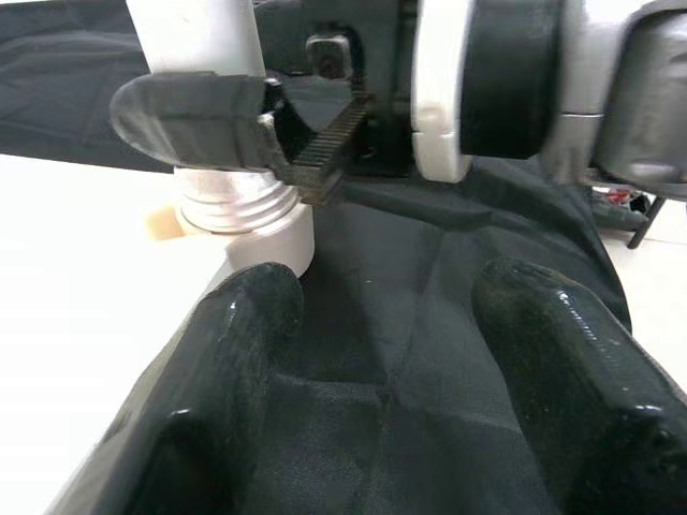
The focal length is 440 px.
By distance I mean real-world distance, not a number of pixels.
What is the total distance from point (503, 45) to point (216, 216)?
12.0 centimetres

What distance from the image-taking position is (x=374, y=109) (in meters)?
0.107

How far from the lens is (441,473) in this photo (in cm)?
13.7

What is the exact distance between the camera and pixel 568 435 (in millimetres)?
62

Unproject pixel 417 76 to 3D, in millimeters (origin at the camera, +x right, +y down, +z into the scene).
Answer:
(15, -40, 95)

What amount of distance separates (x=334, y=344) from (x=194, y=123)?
10.0cm

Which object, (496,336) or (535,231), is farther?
(535,231)

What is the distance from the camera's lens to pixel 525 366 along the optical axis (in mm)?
74

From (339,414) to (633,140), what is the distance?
119 mm

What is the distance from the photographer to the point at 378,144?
0.368ft

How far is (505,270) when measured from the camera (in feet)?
0.299

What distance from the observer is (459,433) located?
0.148 meters

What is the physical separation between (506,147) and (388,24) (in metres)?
0.040

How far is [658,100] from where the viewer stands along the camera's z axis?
8.6 centimetres

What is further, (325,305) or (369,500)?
(325,305)

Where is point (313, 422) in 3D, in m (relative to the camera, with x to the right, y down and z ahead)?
(-0.012, 0.057, 0.150)

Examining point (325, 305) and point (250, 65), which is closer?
point (250, 65)

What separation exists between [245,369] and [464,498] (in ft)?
0.329

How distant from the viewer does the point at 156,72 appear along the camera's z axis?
5.12 inches

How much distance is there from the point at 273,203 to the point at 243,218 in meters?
0.013

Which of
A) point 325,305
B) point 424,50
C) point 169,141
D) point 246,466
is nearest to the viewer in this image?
point 246,466

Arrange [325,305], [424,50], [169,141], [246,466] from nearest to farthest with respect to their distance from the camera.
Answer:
[246,466] → [424,50] → [169,141] → [325,305]

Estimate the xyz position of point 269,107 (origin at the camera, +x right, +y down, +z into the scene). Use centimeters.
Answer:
(-2.0, -3.8, 11.1)
